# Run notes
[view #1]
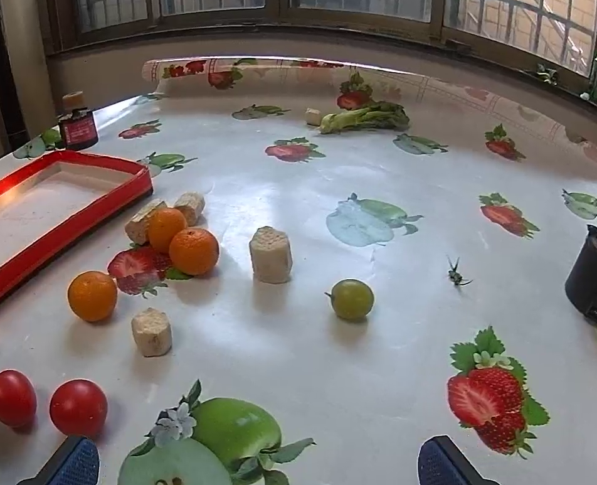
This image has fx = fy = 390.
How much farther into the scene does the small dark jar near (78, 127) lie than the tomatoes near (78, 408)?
Something like 34.8 centimeters.
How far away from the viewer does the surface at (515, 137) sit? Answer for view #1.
Its depth is about 59.1 centimeters.
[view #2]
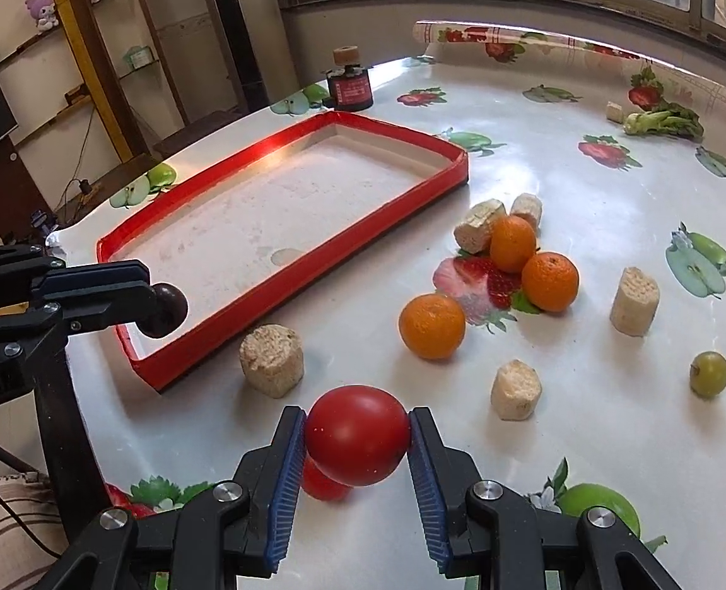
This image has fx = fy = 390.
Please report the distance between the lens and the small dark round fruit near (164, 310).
16.2 centimeters or so.
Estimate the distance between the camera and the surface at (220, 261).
About 29.6 centimeters.
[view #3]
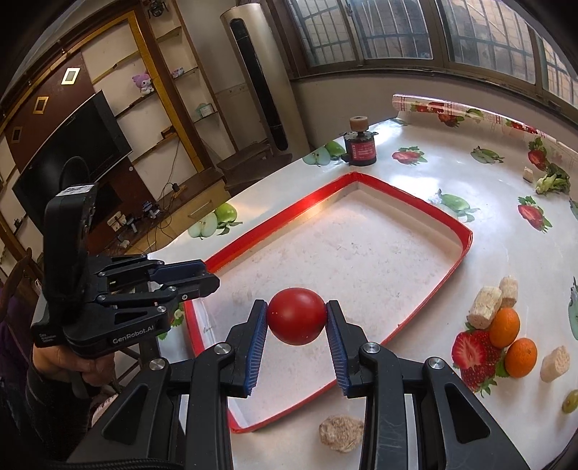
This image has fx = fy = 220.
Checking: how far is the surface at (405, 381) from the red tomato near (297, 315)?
The distance is about 5.9 centimeters.
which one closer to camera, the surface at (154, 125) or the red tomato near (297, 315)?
That's the red tomato near (297, 315).
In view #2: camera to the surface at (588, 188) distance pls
Approximately 29.8 centimeters.
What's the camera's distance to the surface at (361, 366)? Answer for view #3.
It's 7.1 centimeters away.
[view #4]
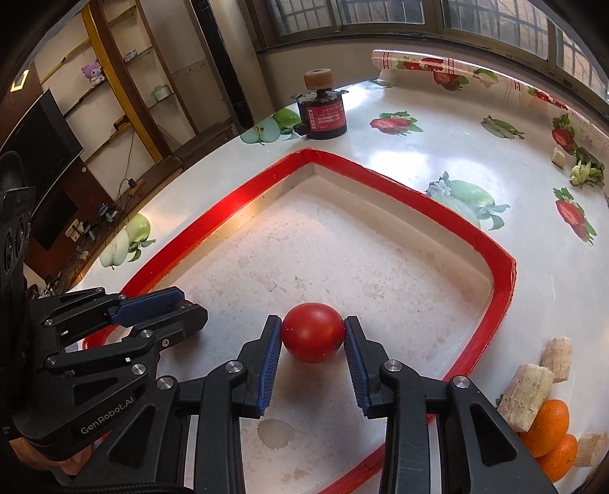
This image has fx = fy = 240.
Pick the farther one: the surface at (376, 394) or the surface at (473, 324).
The more distant is the surface at (473, 324).
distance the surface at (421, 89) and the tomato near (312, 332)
Somewhere around 49.7 centimeters.
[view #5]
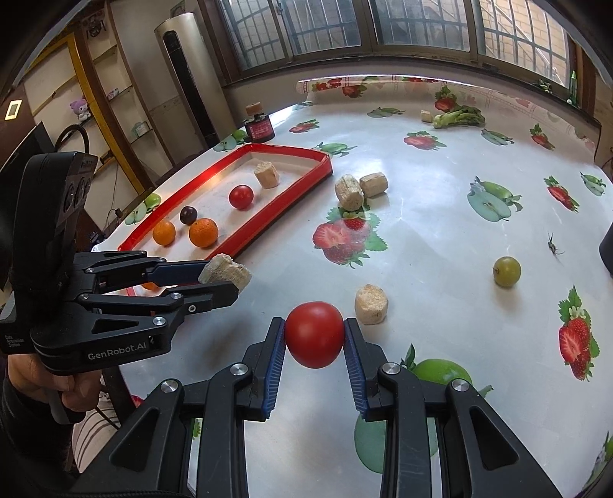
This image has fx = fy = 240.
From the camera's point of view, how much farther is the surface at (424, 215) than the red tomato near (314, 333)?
Close to 12.1 centimeters.
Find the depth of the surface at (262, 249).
24.3 centimeters or so.
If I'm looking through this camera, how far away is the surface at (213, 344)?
It's 18.3 centimeters away.
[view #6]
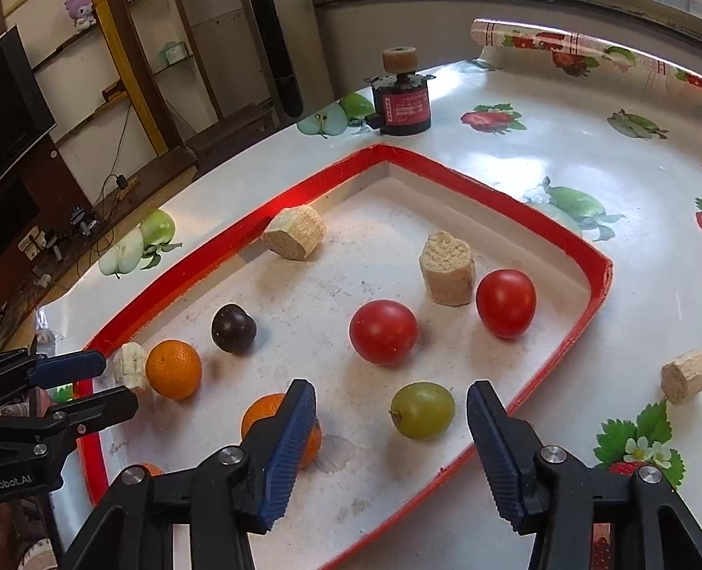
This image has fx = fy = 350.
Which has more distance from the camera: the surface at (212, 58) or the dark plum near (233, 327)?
The surface at (212, 58), by depth.
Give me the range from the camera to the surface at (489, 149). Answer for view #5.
About 29.1 centimeters.
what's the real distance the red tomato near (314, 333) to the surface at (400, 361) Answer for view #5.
Approximately 8.1 centimeters.
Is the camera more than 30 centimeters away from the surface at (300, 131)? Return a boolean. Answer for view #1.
True
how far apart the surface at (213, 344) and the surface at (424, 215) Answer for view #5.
Somewhere around 24.1 centimeters.
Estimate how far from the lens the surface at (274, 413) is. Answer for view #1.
The camera is 18.9 centimeters from the surface at (274, 413).
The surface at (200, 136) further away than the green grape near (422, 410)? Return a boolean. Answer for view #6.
True
